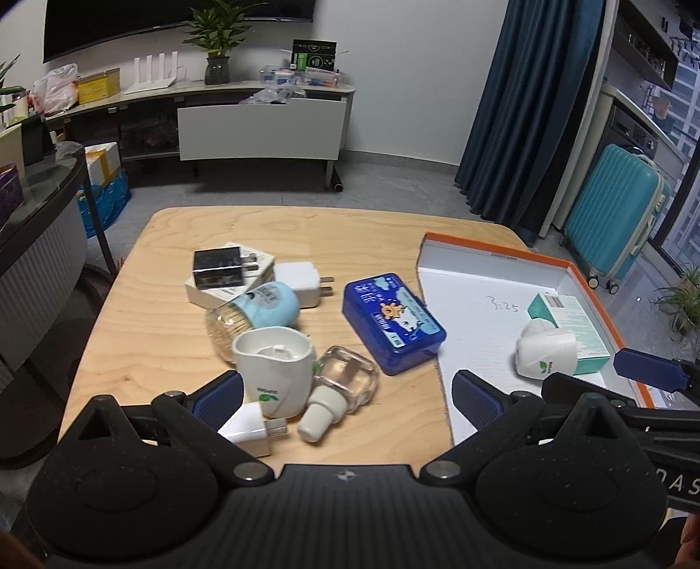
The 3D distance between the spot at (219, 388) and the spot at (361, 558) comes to 8.8 cm.
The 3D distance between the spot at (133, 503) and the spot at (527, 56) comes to 148.3 cm.
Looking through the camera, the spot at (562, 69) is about 75.2 cm away.
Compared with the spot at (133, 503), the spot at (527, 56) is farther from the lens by 81.5 cm.
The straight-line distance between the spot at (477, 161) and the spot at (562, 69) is 65.3 cm.
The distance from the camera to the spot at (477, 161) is 136.5 cm.
